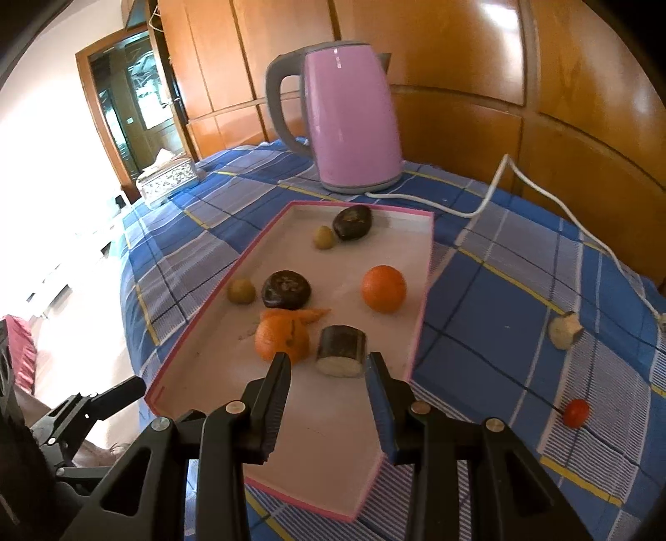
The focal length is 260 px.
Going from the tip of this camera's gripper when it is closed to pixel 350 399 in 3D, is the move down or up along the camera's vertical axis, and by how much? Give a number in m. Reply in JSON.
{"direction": "down", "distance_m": 0.044}

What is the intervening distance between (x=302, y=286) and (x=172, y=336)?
0.524 feet

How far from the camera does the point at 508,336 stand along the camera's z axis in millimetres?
190

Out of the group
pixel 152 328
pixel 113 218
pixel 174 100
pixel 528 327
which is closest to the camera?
pixel 528 327

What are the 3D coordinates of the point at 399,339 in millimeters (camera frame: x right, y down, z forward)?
(59, 40, 202)

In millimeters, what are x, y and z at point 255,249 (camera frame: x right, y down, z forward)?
(-84, -48, 286)

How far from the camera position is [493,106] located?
270 millimetres

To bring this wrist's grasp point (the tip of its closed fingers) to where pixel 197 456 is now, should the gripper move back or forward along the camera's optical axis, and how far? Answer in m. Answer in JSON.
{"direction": "back", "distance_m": 0.068}

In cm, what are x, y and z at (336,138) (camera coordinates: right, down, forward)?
(1.3, -22.1, 32.5)

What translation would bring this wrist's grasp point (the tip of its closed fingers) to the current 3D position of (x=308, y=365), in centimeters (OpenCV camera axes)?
(-1.7, 2.4, 7.2)

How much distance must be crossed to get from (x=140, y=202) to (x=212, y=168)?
299 mm

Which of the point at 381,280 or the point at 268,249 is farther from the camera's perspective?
the point at 268,249

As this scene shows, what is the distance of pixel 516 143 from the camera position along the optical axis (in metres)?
0.284

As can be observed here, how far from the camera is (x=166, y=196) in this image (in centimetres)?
57.0

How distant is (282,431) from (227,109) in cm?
108.5

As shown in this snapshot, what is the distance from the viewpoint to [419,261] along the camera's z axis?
25.3cm

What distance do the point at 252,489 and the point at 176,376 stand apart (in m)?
0.122

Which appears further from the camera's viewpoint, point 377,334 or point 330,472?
point 377,334

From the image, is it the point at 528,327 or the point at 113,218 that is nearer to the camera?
the point at 528,327

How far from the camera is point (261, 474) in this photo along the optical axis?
5.70 inches

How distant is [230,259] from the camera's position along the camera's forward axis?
1.050 feet

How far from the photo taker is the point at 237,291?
0.801ft

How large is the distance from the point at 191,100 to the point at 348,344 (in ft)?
4.653

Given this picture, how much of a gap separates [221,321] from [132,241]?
42.1cm

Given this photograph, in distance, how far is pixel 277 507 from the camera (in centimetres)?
12.8

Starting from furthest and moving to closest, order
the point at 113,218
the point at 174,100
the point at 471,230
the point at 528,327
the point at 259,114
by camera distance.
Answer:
1. the point at 113,218
2. the point at 174,100
3. the point at 259,114
4. the point at 471,230
5. the point at 528,327

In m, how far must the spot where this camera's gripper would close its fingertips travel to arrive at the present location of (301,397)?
0.074
